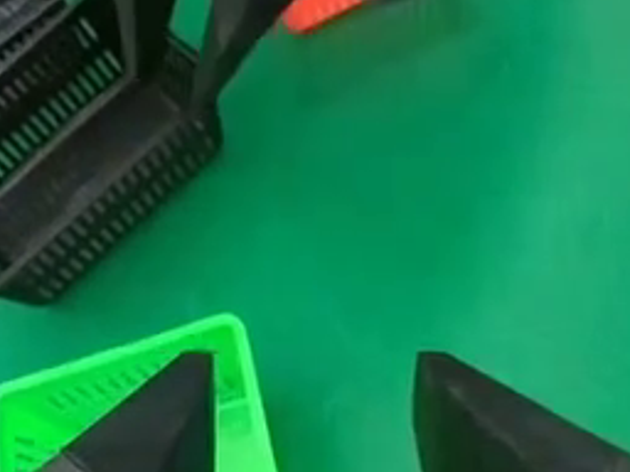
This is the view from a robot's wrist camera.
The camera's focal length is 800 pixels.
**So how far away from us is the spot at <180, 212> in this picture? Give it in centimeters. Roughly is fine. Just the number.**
42

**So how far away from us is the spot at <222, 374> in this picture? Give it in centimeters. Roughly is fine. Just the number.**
34

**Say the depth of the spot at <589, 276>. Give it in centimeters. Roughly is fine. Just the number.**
35

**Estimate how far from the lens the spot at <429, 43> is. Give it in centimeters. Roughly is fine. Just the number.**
43

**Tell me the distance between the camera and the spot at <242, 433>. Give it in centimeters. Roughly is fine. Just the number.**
35

